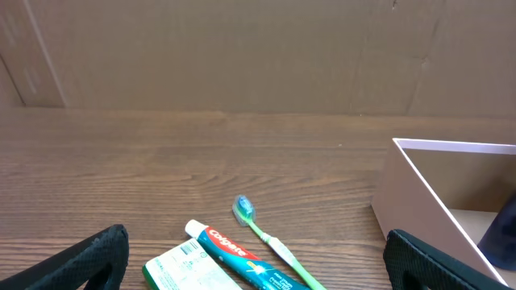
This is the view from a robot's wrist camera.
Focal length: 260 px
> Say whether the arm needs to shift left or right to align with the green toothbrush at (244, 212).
Left
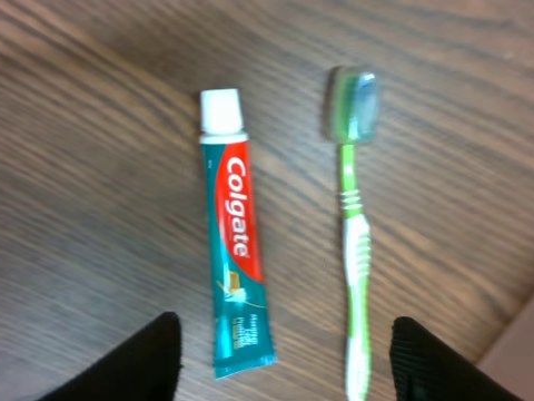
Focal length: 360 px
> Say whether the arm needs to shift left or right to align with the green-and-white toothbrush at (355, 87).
Right
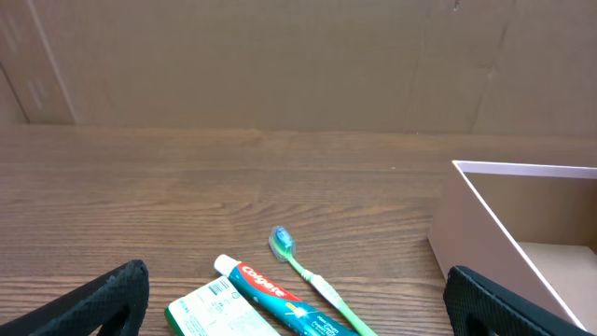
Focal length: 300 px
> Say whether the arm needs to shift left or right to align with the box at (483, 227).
Right
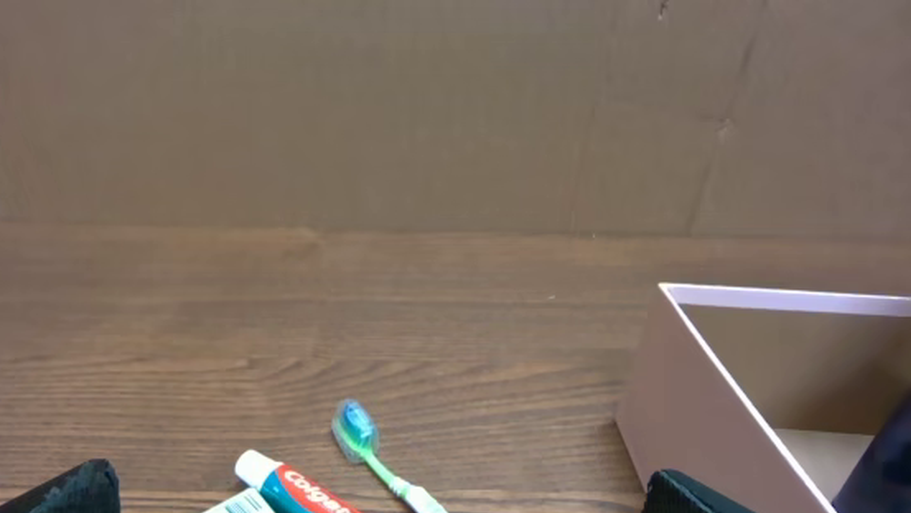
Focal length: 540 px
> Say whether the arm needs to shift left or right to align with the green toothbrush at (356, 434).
Left
